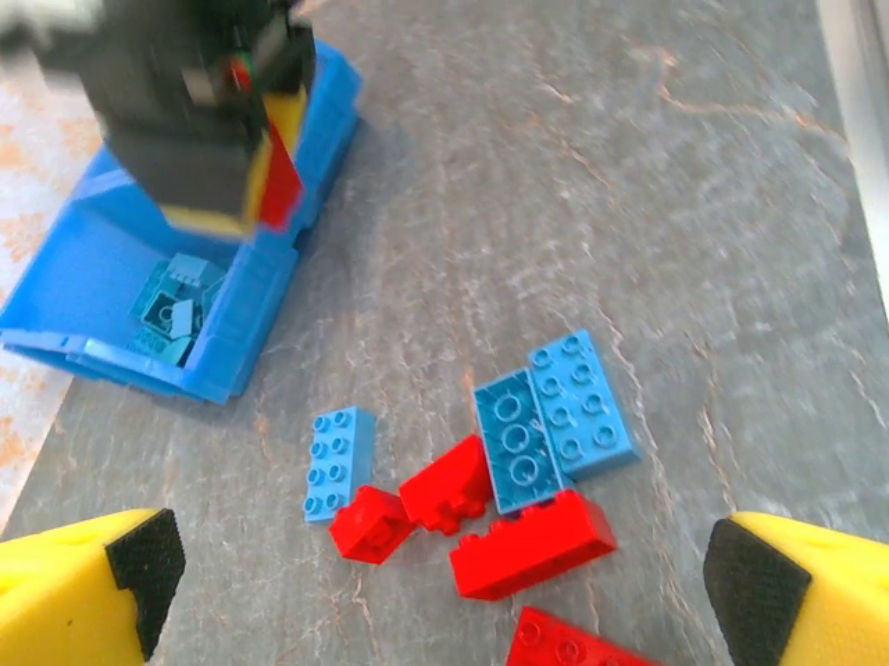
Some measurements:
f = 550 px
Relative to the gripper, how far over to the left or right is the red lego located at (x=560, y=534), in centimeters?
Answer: The sideways correction needed to align the end effector with the red lego located at (x=560, y=534) is 4.6 cm right.
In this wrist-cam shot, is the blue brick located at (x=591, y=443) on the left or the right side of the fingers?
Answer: The lateral correction needed for the blue brick located at (x=591, y=443) is to the right.
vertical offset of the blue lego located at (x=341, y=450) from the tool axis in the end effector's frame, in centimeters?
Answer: The TCP, moving up or down in the gripper frame to center on the blue lego located at (x=341, y=450), needs to go 12.1 cm down.
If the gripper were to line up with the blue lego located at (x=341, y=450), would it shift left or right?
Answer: In the photo, the blue lego located at (x=341, y=450) is found to the left of the gripper.
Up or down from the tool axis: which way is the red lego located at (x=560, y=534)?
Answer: In gripper coordinates, pointing straight at the red lego located at (x=560, y=534) requires the gripper to move down.
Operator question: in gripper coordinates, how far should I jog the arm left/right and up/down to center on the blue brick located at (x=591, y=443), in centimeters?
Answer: The in-plane displacement from the gripper axis to the blue brick located at (x=591, y=443) amounts to 6.3 cm right and 7.4 cm down.
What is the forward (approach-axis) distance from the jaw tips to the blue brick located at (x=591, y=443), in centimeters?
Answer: To be level with the blue brick located at (x=591, y=443), the gripper must still advance 12.4 cm.
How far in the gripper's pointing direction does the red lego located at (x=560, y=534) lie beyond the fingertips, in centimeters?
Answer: The axial distance from the jaws to the red lego located at (x=560, y=534) is 9.0 cm.
